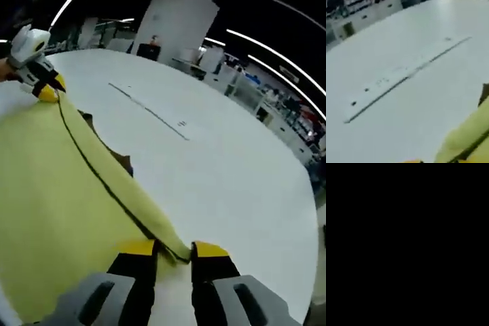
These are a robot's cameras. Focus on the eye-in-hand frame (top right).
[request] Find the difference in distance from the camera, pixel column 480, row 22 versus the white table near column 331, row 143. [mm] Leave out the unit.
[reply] 161
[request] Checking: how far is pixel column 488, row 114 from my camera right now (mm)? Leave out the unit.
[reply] 133
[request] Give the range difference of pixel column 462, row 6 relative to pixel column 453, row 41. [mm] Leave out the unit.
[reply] 254
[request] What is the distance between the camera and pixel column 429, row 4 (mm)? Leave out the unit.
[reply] 762
